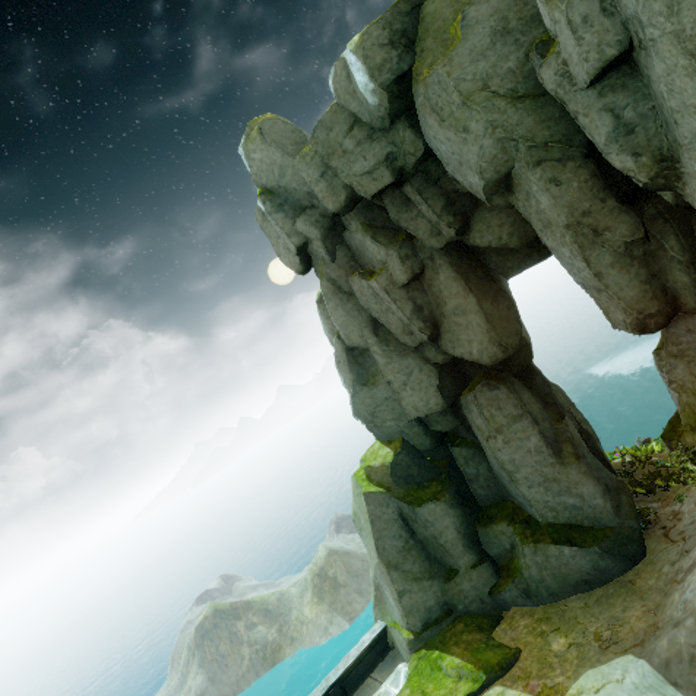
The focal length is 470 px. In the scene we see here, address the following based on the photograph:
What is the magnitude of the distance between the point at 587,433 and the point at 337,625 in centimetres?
3712

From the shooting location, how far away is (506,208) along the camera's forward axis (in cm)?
1200

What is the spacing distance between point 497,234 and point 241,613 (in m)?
51.2

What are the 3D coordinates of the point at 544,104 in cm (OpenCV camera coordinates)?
(376, -471, 964)

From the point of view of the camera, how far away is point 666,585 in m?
13.1

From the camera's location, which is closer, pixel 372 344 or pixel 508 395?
pixel 508 395

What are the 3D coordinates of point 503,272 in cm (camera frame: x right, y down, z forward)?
(473, -230, 1507)

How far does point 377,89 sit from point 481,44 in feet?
7.69

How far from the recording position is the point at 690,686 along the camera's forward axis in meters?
10.4

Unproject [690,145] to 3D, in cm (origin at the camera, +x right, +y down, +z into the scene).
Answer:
(505, -300, 761)

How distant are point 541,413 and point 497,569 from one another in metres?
5.80

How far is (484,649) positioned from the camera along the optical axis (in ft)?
47.2

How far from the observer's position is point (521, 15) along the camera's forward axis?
999 cm

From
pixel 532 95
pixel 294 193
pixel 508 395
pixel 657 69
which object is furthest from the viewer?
pixel 294 193

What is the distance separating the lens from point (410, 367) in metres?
17.5

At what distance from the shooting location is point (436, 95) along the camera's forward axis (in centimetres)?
1058

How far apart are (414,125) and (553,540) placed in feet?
42.5

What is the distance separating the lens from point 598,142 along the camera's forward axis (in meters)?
8.62

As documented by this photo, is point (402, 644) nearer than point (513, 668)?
No

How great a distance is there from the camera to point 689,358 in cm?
1074

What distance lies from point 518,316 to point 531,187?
607cm

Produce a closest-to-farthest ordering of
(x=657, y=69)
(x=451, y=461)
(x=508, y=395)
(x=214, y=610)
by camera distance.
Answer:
(x=657, y=69), (x=508, y=395), (x=451, y=461), (x=214, y=610)
